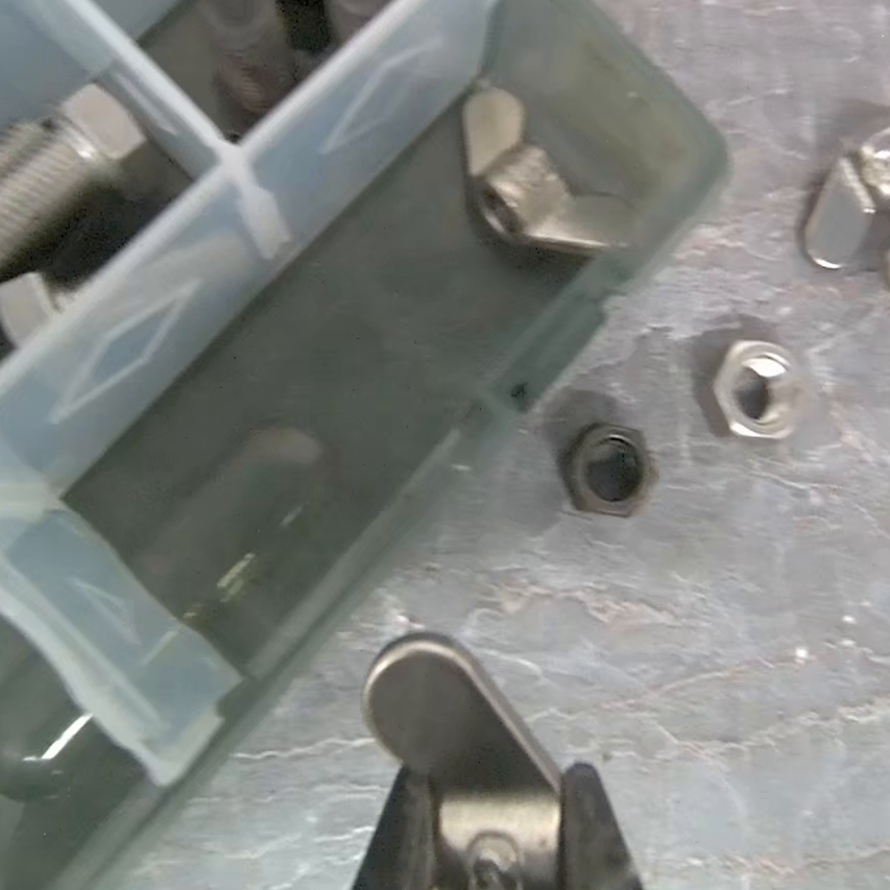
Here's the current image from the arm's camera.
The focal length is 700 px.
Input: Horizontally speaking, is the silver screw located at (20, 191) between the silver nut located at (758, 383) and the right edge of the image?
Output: no
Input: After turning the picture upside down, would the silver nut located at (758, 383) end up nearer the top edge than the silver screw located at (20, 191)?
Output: yes
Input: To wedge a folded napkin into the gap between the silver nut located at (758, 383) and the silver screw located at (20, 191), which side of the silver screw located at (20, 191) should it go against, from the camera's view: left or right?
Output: right
